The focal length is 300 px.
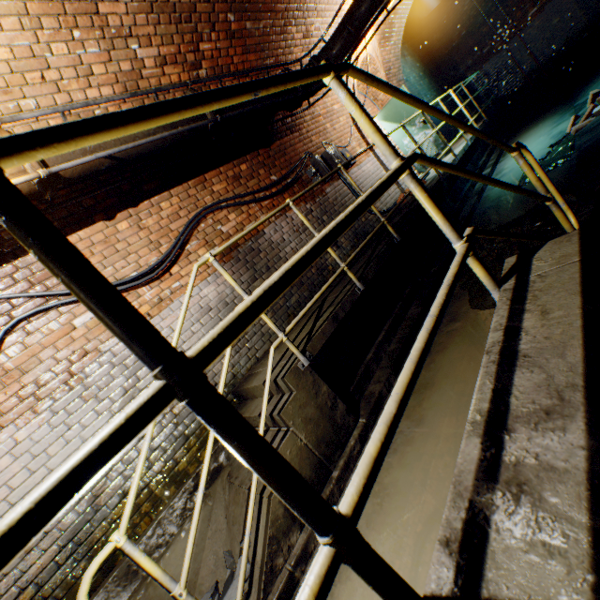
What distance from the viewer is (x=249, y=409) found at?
321 centimetres

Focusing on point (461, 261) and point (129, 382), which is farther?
point (129, 382)

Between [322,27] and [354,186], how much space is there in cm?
399

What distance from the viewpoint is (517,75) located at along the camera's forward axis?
1130cm

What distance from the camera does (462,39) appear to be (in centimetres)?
1152

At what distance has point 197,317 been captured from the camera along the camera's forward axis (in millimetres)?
3830

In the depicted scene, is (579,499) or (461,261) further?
(461,261)

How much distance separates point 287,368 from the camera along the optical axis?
9.15 ft

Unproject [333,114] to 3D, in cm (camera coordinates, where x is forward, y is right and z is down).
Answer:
(676, 75, -417)

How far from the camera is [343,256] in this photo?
5.69 meters

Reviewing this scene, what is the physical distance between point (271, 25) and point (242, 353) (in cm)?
510

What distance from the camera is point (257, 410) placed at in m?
3.01

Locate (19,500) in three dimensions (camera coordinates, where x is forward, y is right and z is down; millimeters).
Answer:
(2531, -2369, 1689)

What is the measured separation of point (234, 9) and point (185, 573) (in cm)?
603

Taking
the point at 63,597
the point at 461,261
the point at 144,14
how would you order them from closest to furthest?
1. the point at 461,261
2. the point at 63,597
3. the point at 144,14

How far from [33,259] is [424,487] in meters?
3.99

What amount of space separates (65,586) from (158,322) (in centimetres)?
239

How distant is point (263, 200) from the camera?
198 inches

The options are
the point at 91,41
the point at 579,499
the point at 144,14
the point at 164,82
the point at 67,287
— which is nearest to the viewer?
the point at 67,287

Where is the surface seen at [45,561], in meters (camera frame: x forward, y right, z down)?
(2.50, -2.12, 2.17)

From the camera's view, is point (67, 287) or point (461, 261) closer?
point (67, 287)

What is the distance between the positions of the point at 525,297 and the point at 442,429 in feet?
4.86

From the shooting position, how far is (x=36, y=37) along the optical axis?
2.64m
